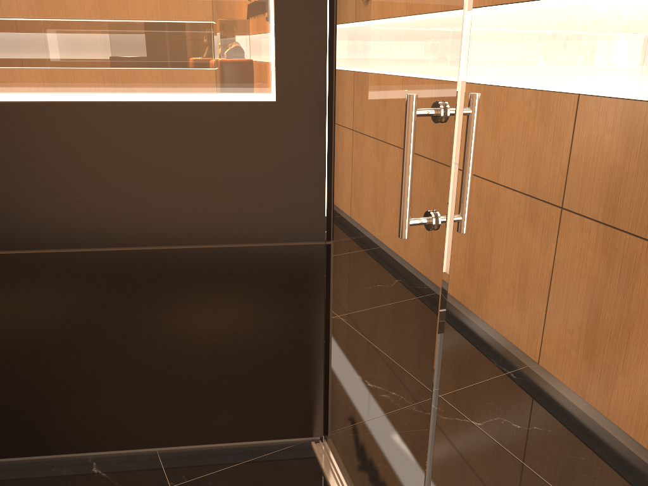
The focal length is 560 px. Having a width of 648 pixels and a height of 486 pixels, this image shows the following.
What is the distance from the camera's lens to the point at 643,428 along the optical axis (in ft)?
7.47

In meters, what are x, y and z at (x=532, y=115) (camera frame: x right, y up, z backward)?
(1.02, 0.63, -2.76)

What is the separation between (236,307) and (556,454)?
1.49 meters

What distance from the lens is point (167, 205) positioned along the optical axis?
2.00 metres

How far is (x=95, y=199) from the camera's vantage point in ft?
6.45

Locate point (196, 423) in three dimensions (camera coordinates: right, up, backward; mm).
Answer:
(-524, -740, -2307)

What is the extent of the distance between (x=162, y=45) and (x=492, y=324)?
235 cm

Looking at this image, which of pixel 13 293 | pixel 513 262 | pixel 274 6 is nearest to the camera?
pixel 274 6

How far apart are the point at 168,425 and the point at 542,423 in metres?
1.67

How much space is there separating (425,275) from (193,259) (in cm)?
104

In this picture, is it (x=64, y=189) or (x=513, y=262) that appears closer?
(x=64, y=189)

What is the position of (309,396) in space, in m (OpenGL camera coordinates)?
(-0.06, -0.64, -2.33)

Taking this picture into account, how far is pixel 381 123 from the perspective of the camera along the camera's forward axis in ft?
4.94

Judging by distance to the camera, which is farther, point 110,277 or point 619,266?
point 619,266

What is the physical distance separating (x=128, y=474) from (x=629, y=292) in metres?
2.15

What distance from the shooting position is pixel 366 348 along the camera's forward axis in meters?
1.78

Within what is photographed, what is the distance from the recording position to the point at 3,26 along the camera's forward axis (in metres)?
1.76

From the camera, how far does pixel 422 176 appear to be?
1.31m

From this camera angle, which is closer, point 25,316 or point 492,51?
point 25,316

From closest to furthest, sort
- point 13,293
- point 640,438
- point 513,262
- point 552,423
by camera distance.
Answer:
point 13,293
point 640,438
point 552,423
point 513,262

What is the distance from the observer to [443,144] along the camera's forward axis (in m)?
1.20

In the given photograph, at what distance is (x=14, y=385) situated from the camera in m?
2.16

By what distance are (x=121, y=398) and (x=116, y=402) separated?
3 cm
